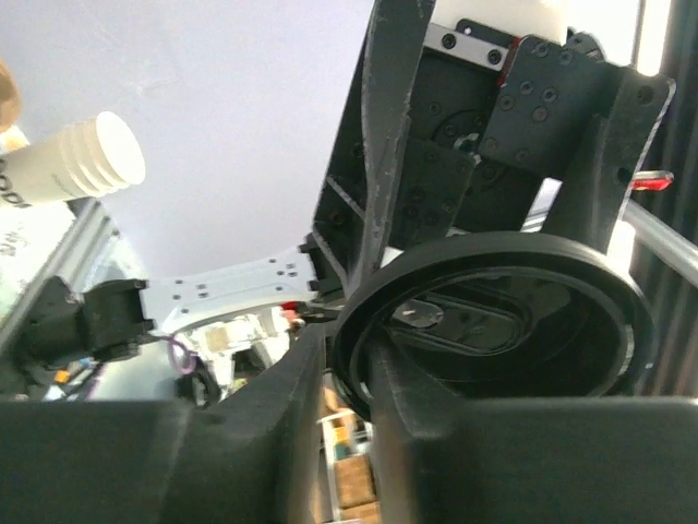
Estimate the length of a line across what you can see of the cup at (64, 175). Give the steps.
Actual size ≈ 7.5 cm
Edge pixels: (50, 135), (73, 199)
Size in pixels = √((73 - 50)² + (199 - 135)²) = 68 px
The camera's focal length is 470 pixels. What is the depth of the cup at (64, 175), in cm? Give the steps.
Distance from the camera = focal length · actual size / size in pixels = 470 · 7.5 / 68 = 51.8 cm
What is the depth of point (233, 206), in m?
0.847
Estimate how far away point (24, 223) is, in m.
0.602
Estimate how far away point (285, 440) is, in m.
0.052
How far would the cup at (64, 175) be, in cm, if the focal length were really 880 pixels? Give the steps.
Distance from the camera = focal length · actual size / size in pixels = 880 · 7.5 / 68 = 97.1 cm
